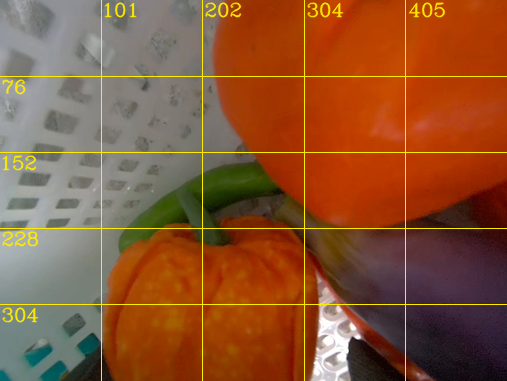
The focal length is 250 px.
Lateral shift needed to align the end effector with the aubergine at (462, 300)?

Best guess: 5.6 cm to the right.

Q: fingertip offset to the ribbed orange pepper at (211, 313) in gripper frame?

0.3 cm to the left, 4.2 cm up and 2.0 cm back, relative to the hand.

